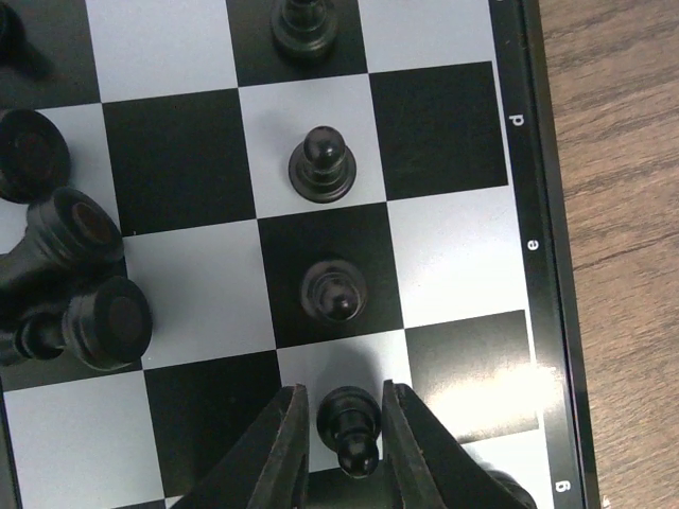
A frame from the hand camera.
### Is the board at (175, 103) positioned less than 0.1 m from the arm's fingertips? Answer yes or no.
Yes.

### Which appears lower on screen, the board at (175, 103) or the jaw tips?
The jaw tips.

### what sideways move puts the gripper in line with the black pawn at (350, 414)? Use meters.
right: 0.001

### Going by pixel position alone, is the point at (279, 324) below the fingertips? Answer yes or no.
No.

